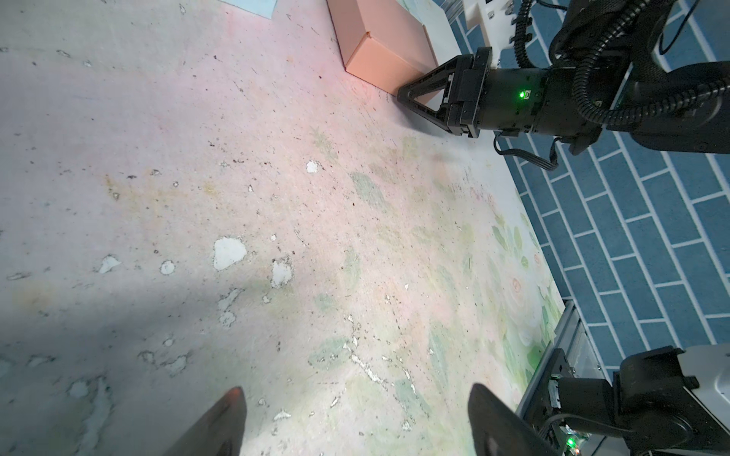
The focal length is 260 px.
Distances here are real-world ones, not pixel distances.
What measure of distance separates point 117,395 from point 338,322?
0.125 meters

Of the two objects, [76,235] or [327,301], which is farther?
[327,301]

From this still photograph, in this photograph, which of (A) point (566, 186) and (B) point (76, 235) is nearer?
(B) point (76, 235)

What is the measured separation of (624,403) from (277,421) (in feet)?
1.269

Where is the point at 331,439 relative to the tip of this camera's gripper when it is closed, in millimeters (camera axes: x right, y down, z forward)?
(-15, 66, 74)

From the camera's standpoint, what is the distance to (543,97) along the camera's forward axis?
9.97 inches

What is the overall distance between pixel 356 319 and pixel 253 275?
8.7cm

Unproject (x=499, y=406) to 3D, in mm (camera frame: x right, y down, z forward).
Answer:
(45, 46, 79)

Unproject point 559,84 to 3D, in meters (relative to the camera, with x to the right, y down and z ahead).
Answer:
(0.196, -0.148, 0.246)

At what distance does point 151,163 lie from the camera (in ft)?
0.489

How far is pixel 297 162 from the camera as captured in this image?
8.44 inches

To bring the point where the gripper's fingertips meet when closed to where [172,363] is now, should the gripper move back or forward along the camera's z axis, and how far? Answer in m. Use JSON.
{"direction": "forward", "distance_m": 0.036}

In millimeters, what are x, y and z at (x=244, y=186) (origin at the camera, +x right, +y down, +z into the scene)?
(-78, -41, 180)

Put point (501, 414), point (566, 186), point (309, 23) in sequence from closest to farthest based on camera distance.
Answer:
point (501, 414)
point (309, 23)
point (566, 186)

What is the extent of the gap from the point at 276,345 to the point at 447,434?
182 millimetres

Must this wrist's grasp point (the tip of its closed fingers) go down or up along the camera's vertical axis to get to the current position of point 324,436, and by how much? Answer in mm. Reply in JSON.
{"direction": "down", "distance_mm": 62}

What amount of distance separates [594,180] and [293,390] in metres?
0.693

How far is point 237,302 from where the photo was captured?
0.157 metres

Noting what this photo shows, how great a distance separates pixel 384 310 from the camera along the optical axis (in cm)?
22.9

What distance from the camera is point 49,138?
12.6 centimetres

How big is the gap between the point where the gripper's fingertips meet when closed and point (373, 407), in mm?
118

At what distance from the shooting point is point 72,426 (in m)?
0.105

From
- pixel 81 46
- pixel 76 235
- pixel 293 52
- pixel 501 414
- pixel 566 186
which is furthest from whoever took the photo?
pixel 566 186

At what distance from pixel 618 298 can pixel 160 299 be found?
0.780 metres

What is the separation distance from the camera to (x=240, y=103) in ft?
0.646

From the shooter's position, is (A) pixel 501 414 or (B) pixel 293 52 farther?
(B) pixel 293 52

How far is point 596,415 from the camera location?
31.7 centimetres
